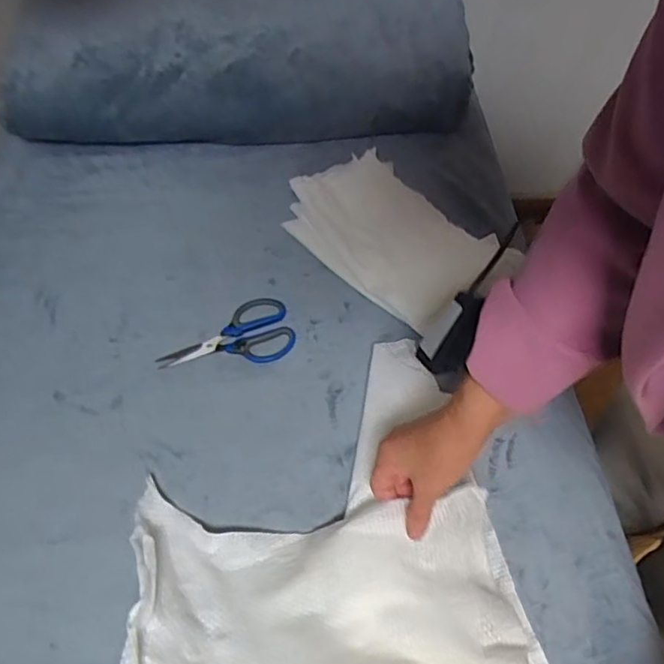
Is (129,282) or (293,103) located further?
(293,103)

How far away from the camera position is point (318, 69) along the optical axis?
0.733m

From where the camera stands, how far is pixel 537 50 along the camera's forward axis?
1.242 meters

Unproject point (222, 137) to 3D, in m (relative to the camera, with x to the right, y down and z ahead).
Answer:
(-0.141, -0.252, 0.759)

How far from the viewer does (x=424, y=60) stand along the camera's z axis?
0.751 metres

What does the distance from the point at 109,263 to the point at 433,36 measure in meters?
0.502

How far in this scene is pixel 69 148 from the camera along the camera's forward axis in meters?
0.742

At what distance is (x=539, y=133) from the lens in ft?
4.475

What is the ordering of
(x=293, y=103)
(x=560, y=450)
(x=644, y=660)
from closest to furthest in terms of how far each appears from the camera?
1. (x=644, y=660)
2. (x=560, y=450)
3. (x=293, y=103)

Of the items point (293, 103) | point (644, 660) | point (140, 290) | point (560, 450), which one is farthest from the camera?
point (293, 103)

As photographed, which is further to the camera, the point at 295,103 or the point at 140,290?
the point at 295,103

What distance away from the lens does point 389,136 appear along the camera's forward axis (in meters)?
0.785

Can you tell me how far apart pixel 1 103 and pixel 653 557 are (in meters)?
0.933

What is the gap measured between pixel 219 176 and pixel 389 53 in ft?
0.886

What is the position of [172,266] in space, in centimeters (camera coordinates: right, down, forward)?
(-18.4, -7.6, 68.7)

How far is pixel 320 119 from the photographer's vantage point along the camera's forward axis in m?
0.756

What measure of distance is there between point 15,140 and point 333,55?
1.348ft

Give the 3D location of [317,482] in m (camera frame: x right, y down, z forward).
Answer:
(-0.013, 0.146, 0.572)

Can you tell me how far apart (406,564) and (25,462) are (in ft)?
1.192

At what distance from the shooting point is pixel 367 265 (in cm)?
67.5

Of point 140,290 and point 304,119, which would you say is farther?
point 304,119

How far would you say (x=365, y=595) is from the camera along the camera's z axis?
1.600 ft

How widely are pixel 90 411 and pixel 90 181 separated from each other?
0.299 m
